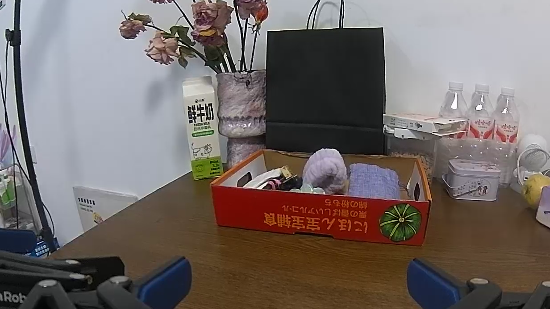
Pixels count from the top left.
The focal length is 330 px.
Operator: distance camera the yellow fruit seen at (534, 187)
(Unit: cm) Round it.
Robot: approx. 51 centimeters
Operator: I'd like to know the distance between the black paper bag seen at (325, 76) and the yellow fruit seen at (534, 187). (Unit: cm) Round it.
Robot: approx. 47 centimeters
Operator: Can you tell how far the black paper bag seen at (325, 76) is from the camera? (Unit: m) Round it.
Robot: approx. 0.64 meters
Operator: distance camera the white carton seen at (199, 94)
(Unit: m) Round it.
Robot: approx. 0.69 meters
